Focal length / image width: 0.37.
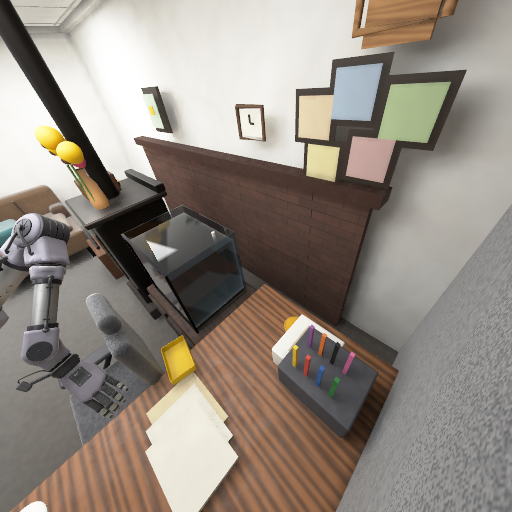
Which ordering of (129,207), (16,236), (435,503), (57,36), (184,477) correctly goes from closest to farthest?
(435,503), (16,236), (184,477), (129,207), (57,36)

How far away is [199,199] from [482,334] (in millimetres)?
2671

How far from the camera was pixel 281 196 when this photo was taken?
1655mm

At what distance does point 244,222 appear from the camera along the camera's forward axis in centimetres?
222.8

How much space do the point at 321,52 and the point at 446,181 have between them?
90.3 centimetres

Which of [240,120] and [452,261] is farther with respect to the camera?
[240,120]

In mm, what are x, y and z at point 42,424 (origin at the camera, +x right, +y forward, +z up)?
(-1749, 1738, -1381)

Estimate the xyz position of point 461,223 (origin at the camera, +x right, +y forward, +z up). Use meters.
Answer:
(1.036, 1.070, 0.164)

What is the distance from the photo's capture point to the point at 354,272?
1726mm

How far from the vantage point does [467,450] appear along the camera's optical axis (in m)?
0.284

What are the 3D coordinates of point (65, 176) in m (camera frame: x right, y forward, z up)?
(-3.217, 3.583, 1.343)

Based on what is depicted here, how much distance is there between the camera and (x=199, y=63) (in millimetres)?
1676

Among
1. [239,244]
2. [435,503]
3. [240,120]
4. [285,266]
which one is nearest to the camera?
[435,503]

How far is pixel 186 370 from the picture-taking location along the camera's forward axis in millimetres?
1128

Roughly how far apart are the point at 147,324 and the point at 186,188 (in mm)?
1711

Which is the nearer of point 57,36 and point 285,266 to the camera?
point 285,266

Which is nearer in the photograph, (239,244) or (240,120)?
(240,120)

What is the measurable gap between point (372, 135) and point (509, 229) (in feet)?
2.187

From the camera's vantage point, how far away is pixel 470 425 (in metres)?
0.306

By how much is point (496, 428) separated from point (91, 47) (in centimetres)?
454.9

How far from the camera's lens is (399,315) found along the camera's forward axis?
1645 millimetres

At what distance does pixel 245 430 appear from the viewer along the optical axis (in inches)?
38.02

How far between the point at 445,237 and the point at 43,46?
5.108 m
